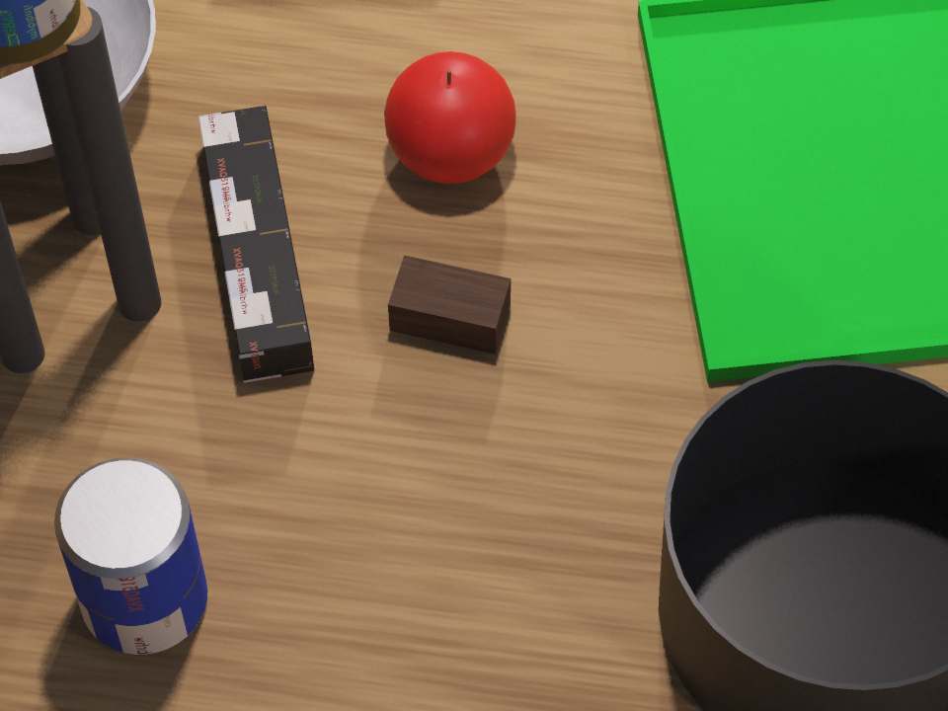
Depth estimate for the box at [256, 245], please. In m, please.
1.57 m

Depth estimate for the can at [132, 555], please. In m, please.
1.38 m

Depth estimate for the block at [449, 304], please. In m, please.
1.55 m

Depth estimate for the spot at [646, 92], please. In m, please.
1.67 m

